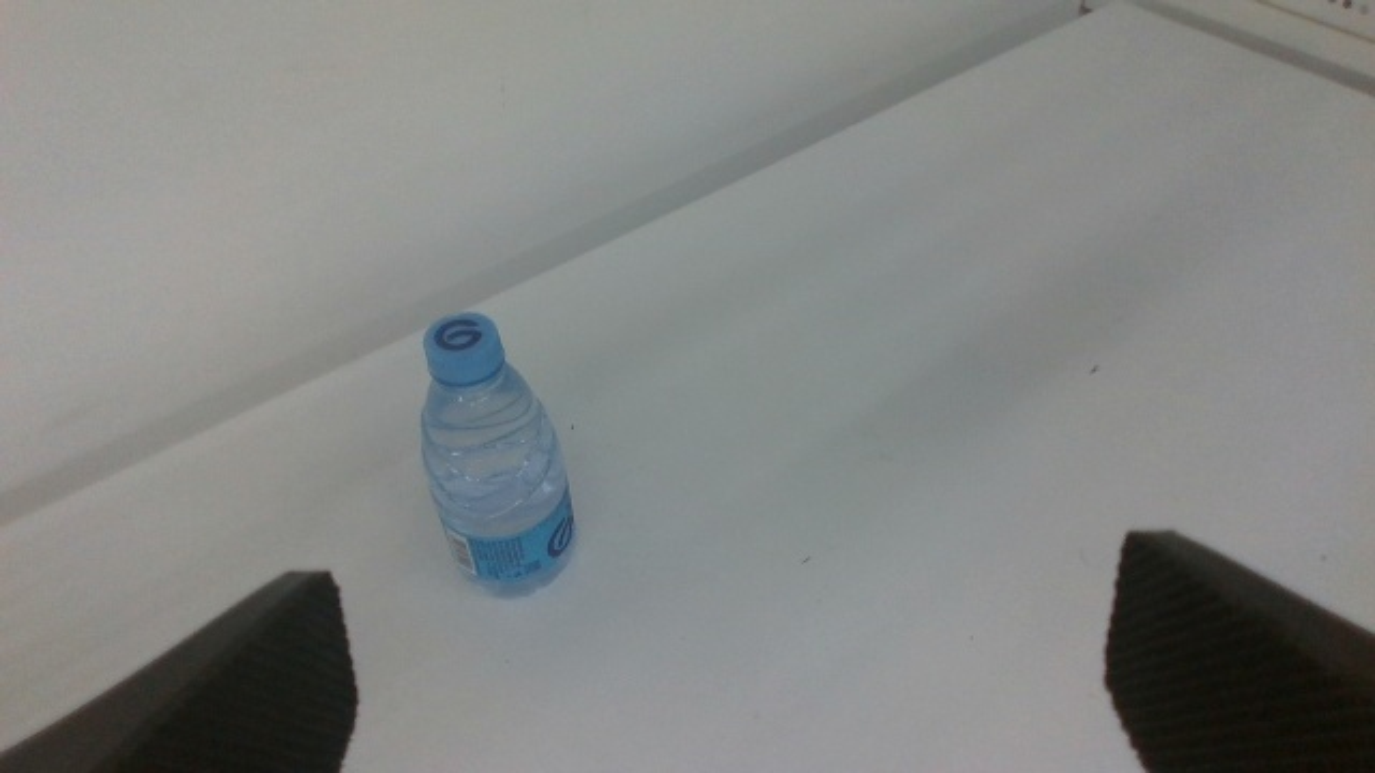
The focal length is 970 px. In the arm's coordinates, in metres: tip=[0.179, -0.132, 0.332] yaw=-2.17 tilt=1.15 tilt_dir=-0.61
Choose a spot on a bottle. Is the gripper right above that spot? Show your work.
Bottle: pixel (497, 460)
Spot straight below the gripper: below the picture
Offset right in the picture ≈ -0.088 m
Offset up in the picture ≈ 0.215 m
Picture right, in the arm's axes = (cos(yaw), sin(yaw)) = (cos(-2.17), sin(-2.17)) = (-0.564, -0.826)
Picture up, in the arm's axes = (-sin(yaw), cos(yaw)) = (0.826, -0.564)
Move = offset right · picture right + offset up · picture up = -0.088 · (-0.564, -0.826) + 0.215 · (0.826, -0.564) = (0.227, -0.049) m
Goal = tip + move = (0.179, -0.132) + (0.227, -0.049) = (0.406, -0.181) m
Length of the move = √(0.227² + (-0.049)²) = 0.232 m
Lined up (within 0.02 m)? 0.232 ≥ 0.02, so no
